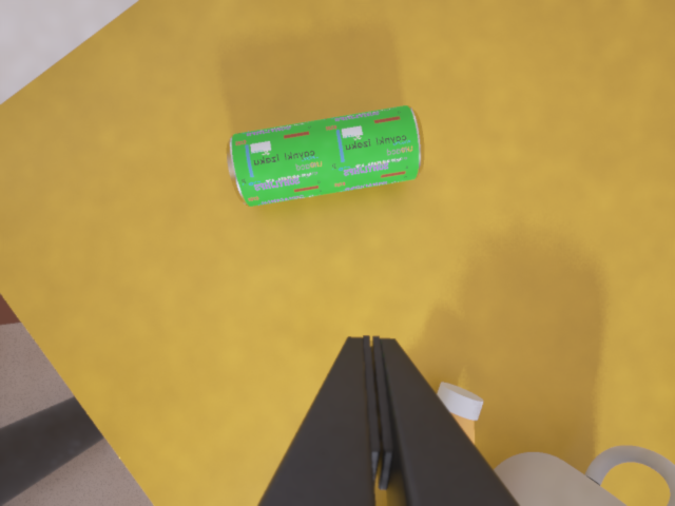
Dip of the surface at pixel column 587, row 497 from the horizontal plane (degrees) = 89
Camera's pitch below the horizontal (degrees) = 85
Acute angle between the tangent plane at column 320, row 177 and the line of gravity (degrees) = 41
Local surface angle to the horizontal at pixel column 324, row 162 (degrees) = 27
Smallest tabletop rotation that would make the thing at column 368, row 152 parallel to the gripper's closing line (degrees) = 12
